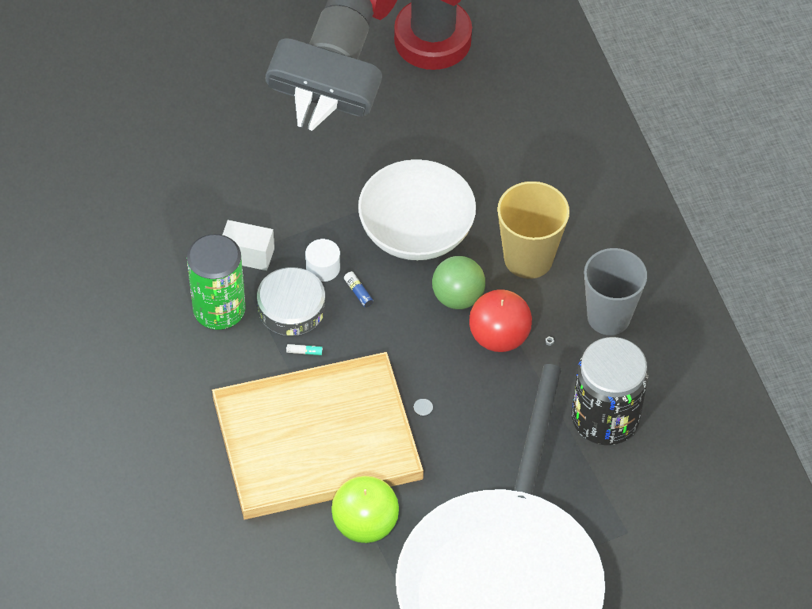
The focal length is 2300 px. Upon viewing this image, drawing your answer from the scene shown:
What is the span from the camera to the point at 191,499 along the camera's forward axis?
9.008 feet

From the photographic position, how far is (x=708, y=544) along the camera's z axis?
107.12 inches

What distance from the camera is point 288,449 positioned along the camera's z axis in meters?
2.781

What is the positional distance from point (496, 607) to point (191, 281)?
54.8 cm

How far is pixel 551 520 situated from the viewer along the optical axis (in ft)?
8.865

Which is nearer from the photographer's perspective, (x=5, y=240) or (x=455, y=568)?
(x=455, y=568)

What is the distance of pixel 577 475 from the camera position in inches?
109.05

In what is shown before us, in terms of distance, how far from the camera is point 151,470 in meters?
2.766

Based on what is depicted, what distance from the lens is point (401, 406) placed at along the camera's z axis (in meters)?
2.796

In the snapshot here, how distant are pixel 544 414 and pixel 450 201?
14.38 inches

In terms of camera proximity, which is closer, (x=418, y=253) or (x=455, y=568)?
(x=455, y=568)

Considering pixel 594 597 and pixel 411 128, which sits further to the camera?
pixel 411 128

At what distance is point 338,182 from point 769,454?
665mm

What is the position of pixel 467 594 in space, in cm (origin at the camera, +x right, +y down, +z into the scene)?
(7.1, 33.7, 267.6)

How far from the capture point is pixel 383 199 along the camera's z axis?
2.970 meters

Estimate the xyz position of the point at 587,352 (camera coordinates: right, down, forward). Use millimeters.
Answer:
(215, 57, 2718)

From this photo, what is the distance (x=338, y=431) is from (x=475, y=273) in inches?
10.34

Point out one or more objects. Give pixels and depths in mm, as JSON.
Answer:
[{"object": "tray", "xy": [315, 434], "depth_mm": 2793}, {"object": "cup", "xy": [531, 227], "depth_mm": 2939}]
